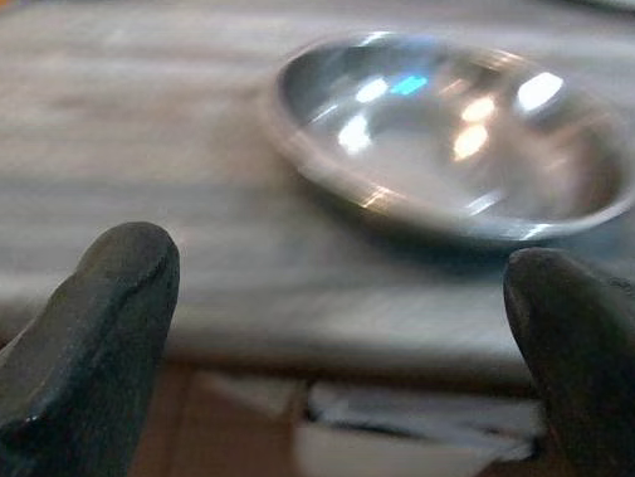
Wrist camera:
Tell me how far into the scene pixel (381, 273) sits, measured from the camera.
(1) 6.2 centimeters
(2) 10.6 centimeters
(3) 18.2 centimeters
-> 3
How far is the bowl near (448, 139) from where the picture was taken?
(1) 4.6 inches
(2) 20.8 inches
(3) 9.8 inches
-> 3
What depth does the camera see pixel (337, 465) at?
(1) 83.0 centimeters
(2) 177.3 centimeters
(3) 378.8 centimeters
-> 1
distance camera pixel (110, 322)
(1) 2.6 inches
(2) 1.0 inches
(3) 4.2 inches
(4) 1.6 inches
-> 1
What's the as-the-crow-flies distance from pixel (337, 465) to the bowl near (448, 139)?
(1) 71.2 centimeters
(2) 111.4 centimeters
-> 1
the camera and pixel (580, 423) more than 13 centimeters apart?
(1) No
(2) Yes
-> 1
